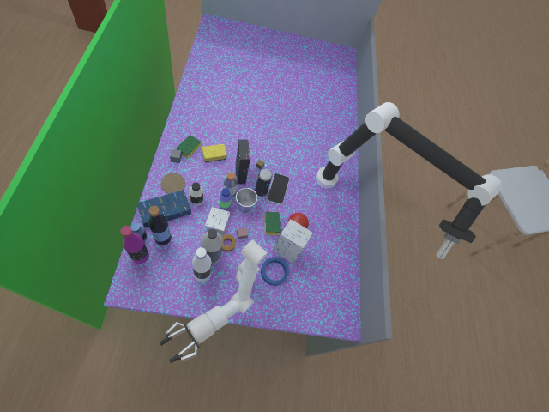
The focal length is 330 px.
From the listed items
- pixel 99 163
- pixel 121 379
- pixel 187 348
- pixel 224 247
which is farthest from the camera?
pixel 121 379

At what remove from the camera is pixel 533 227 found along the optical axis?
1.96 meters

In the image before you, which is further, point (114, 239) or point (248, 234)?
point (114, 239)

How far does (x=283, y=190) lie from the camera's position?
1398mm

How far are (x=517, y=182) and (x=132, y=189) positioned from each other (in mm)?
2337

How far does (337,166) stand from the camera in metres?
1.33

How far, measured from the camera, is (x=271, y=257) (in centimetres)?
126.6

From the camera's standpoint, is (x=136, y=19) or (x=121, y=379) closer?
(x=136, y=19)

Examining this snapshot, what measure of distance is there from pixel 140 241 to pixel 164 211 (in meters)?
0.20

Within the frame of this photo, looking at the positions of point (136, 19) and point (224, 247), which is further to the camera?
point (136, 19)

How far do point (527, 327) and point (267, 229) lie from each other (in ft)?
6.61

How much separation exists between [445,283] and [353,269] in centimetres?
125.3

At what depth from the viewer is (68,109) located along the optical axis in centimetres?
108.2

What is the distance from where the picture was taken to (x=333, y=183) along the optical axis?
142.7cm

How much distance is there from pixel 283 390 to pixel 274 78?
1624 mm

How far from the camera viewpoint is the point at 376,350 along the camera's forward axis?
1933 millimetres

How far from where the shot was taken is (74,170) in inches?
46.78

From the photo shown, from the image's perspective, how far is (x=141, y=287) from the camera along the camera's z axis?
1136mm

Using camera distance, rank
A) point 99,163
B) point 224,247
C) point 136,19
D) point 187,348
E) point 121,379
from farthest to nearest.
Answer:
point 121,379 → point 136,19 → point 99,163 → point 224,247 → point 187,348

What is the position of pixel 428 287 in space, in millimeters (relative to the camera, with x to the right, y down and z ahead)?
(1003, 534, 2171)

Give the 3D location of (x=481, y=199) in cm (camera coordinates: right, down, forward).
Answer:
(65.8, -2.0, 105.8)

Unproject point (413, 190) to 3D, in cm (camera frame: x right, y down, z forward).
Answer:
(105.2, -11.3, 251.5)

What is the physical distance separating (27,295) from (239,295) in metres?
0.66
